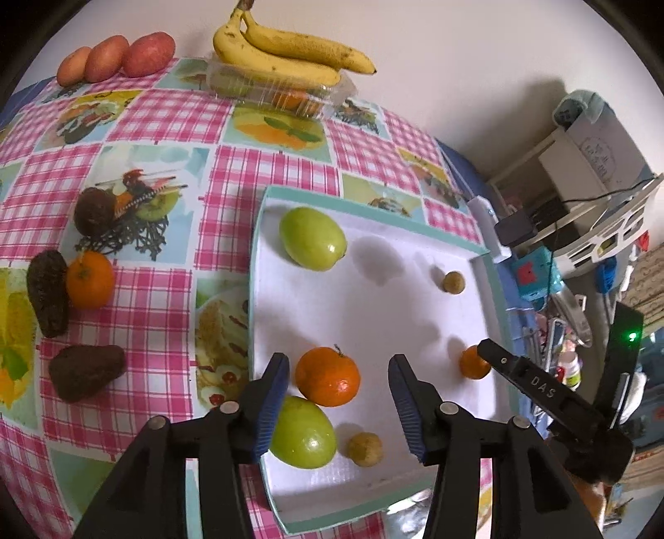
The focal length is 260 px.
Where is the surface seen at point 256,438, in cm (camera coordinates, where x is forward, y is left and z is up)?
(6.7, 2.5, -4.5)

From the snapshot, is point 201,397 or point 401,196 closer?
point 201,397

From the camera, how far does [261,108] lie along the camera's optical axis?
23.5cm

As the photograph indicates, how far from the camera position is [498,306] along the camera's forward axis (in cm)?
28.0

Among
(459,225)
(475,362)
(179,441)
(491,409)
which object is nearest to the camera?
(179,441)

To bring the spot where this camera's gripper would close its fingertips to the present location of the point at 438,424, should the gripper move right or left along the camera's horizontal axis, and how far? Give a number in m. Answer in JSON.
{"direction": "right", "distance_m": 0.034}

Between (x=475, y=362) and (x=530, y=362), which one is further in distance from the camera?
(x=475, y=362)

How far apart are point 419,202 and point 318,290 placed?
0.621 ft

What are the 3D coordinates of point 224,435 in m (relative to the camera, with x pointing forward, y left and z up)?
(0.062, 0.033, -0.043)

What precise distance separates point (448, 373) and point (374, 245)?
0.144 m

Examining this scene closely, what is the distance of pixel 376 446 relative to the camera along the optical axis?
0.146 metres

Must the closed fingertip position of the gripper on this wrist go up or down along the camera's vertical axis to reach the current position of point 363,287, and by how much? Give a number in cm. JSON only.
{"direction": "up", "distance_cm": 3.8}

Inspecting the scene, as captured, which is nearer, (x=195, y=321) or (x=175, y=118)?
(x=195, y=321)

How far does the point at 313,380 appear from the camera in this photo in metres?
0.134

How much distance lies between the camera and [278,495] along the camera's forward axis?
0.122 meters

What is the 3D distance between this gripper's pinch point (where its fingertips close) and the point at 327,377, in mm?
14

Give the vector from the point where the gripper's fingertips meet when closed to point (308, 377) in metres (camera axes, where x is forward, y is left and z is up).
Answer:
(0.005, 0.015, -0.013)

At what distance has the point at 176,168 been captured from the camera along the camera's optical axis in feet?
0.538

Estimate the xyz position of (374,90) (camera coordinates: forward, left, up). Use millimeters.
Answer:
(349, -70, 362)

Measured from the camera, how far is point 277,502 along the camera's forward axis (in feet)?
0.393

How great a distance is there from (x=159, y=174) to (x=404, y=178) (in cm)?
27.4

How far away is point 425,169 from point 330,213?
0.817 ft

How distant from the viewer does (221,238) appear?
169mm

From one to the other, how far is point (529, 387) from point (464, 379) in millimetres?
113

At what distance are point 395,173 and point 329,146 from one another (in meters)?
0.090

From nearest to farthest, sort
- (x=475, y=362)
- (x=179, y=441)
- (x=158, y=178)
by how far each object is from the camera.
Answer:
(x=179, y=441), (x=158, y=178), (x=475, y=362)

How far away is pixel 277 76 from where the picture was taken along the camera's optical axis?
0.192 meters
